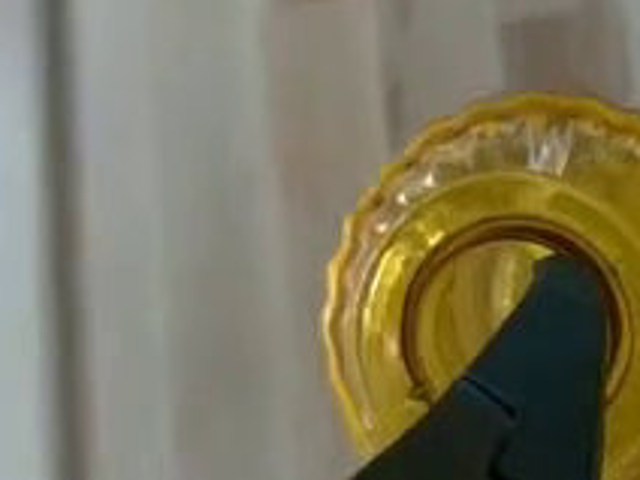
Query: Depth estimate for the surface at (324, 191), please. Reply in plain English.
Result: 355 mm or so.
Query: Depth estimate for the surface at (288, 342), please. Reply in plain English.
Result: 360 mm or so.
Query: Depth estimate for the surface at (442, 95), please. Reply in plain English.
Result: 338 mm or so.
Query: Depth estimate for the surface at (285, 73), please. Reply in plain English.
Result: 361 mm or so.
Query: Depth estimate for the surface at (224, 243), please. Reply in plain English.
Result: 369 mm or so.
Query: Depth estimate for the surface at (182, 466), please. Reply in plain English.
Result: 375 mm or so.
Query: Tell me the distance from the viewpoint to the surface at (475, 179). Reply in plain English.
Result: The surface at (475, 179) sits about 115 mm away.
